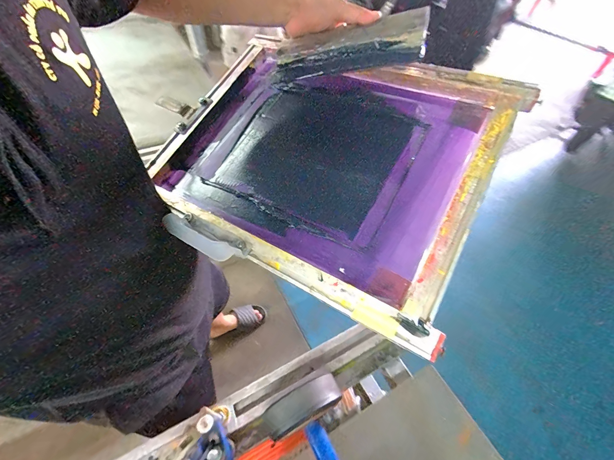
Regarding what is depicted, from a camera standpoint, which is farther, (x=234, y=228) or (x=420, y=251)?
(x=234, y=228)

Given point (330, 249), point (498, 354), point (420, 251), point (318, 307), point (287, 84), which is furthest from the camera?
point (318, 307)

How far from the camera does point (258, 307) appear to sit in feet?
4.655

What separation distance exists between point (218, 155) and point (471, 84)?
1.329ft

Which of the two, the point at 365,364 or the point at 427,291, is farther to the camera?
the point at 365,364

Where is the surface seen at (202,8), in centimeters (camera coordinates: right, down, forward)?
(-16.7, -35.5, 45.7)

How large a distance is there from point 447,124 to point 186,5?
446 millimetres

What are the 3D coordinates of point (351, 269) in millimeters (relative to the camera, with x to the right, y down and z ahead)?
(56, 49, 356)

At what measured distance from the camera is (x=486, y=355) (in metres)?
0.716

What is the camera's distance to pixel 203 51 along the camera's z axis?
4.204 ft

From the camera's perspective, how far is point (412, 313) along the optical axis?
29.7 cm

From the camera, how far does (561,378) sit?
595 mm

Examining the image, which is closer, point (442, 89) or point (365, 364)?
point (442, 89)

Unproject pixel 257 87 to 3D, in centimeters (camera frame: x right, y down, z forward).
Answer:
(-9.4, -27.0, 54.1)

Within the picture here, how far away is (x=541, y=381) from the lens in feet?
2.000

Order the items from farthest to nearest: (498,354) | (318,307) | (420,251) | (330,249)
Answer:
(318,307) → (498,354) → (330,249) → (420,251)

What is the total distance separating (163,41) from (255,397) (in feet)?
4.812

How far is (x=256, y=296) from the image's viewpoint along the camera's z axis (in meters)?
1.495

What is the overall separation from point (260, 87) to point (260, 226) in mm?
297

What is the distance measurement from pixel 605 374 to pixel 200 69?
1.580 metres

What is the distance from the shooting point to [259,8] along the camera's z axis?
454mm

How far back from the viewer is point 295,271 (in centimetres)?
34.4

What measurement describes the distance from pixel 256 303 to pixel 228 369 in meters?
0.339
